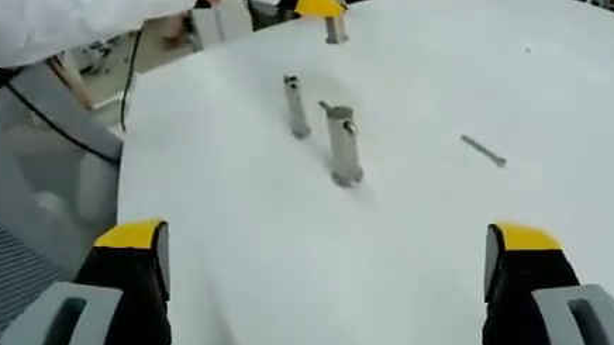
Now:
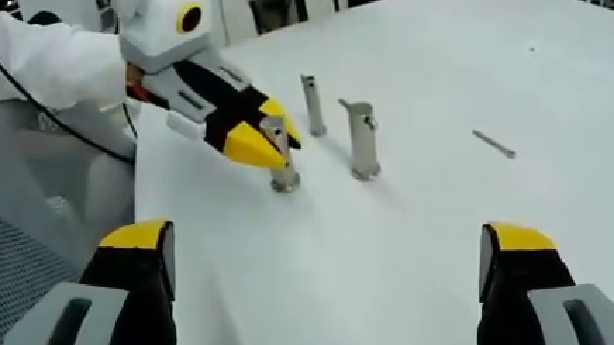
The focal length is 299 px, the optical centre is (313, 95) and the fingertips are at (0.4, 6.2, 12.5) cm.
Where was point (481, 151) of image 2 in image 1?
[470, 158]
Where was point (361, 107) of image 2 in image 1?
[341, 111]
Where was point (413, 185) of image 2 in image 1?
[398, 191]
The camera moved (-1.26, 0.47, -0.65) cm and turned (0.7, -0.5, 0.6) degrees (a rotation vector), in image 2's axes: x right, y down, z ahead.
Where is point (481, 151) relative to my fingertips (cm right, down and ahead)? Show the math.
In image 1: (470, 158)
Lens distortion: too large to triangulate
Estimated depth ~ 24.0 cm
Right of the camera ~ 15.4 cm
Down from the camera ~ 5.2 cm
Offset = (right, down, depth) - fingertips = (15.4, 5.2, 24.0) - (0.4, 6.2, 12.5) = (15.0, -1.0, 11.5) cm
Between the fingers? no
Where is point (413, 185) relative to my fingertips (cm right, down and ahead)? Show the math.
In image 1: (398, 191)
Lens distortion: too large to triangulate
Estimated depth ~ 22.7 cm
Right of the camera ~ 8.1 cm
Down from the camera ~ 7.3 cm
Offset = (right, down, depth) - fingertips = (8.1, 7.3, 22.7) - (0.4, 6.2, 12.5) = (7.7, 1.1, 10.2) cm
Between the fingers? no
